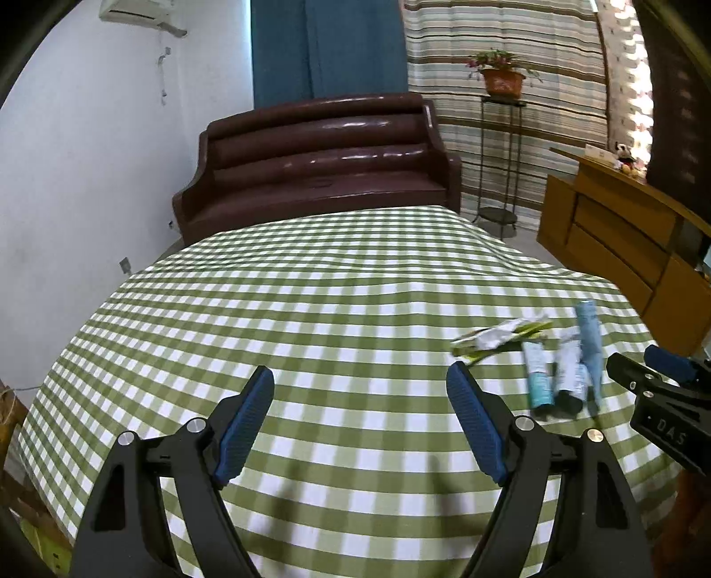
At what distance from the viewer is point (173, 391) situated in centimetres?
19.8

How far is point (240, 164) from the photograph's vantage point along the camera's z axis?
5.941 feet

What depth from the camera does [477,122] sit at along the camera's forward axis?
1.603 metres

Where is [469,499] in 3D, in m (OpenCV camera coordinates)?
(0.067, 0.122, 0.122)

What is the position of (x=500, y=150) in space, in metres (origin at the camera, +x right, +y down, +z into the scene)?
(0.988, -1.035, 1.516)

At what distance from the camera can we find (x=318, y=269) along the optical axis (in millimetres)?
347

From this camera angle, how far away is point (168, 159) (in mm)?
1713

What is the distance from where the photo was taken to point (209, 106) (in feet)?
5.715

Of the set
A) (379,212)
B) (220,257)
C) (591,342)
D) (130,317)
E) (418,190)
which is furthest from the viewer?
(418,190)

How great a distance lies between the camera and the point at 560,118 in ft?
3.898

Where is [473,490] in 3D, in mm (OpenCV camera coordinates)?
(71, 119, 126)

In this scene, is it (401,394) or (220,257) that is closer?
(401,394)

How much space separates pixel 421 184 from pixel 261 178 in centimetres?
114.0

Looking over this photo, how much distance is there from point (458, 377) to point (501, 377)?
0.126m

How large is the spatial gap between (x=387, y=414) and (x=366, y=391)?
0.97 inches

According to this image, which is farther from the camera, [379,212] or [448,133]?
[448,133]

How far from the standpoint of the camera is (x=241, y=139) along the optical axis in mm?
1723

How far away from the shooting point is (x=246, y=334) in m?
0.256

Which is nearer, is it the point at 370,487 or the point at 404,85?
the point at 370,487

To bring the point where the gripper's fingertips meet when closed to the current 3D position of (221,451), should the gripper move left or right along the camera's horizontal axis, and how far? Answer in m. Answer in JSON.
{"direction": "left", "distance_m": 0.039}

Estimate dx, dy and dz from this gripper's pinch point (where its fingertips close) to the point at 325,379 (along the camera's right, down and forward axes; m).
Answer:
(-0.027, 0.030, 0.079)

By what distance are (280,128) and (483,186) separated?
1.585 metres

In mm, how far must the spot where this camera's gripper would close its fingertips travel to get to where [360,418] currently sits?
70

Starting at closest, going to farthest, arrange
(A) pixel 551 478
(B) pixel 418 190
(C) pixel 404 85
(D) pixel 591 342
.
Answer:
(A) pixel 551 478, (D) pixel 591 342, (B) pixel 418 190, (C) pixel 404 85

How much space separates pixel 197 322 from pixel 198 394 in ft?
0.355

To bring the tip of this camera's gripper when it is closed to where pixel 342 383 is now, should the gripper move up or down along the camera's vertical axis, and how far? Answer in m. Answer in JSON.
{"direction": "down", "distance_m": 0.032}

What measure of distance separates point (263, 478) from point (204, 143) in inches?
93.07
